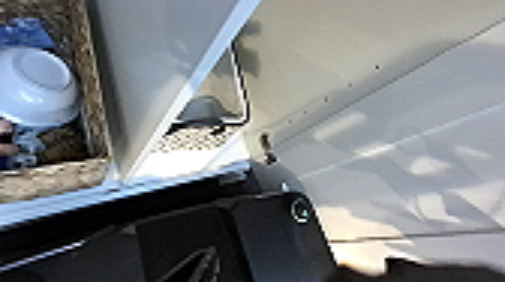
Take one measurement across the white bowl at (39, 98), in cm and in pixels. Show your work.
Physical span ≈ 15.6 cm
Edge pixels: (39, 49), (39, 127)
Span in the image = 127 − 49 = 78 px
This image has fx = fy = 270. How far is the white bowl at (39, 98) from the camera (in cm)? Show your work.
Depth = focal length × physical span ÷ span in the image = 270 × 15.6 ÷ 78 = 54.0 cm
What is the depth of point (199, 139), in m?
0.705
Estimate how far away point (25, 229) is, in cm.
57.9
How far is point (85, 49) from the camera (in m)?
0.506
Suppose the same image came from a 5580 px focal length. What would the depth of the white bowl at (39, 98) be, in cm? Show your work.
Depth = focal length × physical span ÷ span in the image = 5580 × 15.6 ÷ 78 = 1116.0 cm
